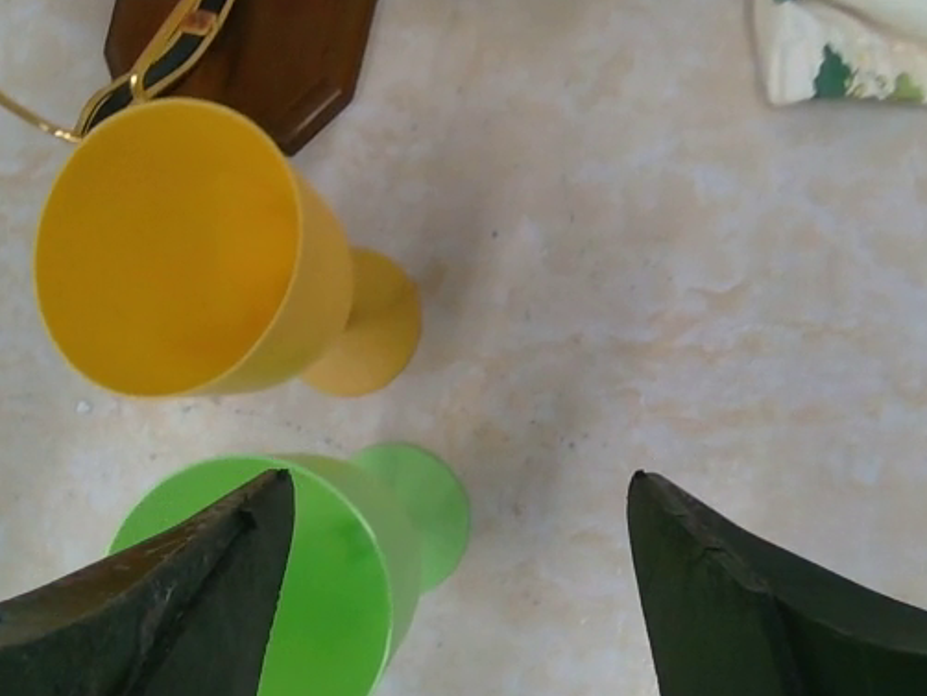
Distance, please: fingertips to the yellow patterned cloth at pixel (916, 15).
29.6 centimetres
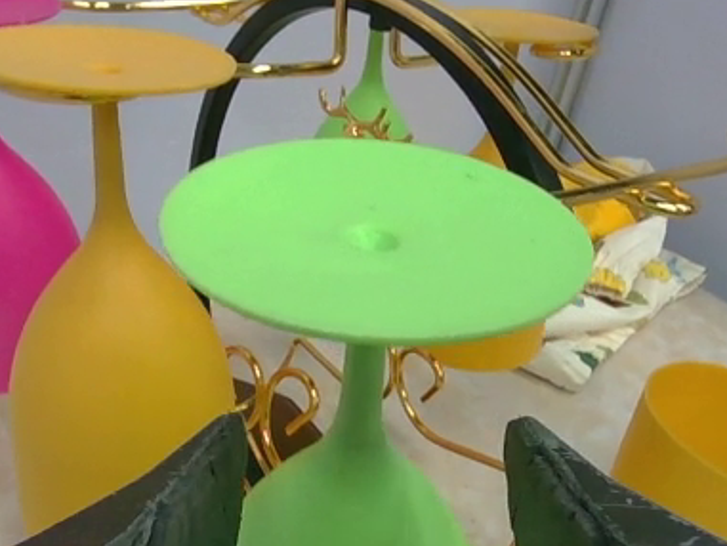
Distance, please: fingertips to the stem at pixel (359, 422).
0.8 centimetres
